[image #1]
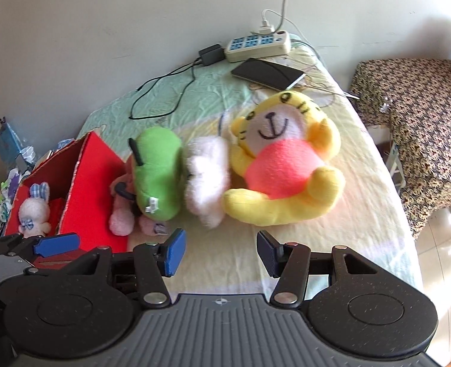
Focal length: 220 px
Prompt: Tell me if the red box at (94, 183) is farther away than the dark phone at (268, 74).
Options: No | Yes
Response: No

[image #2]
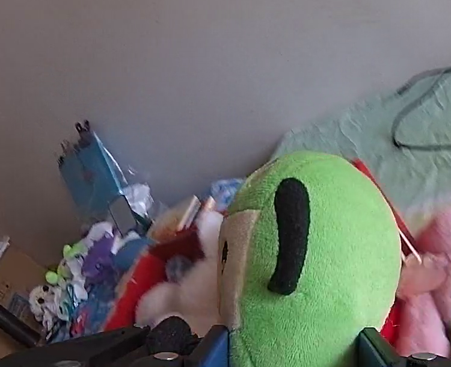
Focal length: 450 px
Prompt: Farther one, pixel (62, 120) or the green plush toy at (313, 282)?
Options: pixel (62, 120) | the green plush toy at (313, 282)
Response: pixel (62, 120)

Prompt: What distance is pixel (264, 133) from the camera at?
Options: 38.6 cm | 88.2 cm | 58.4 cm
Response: 88.2 cm

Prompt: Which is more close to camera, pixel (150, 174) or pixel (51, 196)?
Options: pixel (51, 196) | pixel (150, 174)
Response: pixel (150, 174)

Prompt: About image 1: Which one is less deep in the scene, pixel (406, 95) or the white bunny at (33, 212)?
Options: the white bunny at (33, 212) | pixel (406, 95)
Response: the white bunny at (33, 212)

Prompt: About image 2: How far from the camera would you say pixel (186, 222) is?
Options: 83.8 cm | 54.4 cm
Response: 83.8 cm

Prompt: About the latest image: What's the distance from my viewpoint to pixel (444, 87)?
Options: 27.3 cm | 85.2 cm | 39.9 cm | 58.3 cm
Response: 58.3 cm

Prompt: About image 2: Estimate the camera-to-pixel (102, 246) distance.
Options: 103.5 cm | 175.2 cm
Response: 103.5 cm

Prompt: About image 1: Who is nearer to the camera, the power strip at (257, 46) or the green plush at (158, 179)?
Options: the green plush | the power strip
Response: the green plush

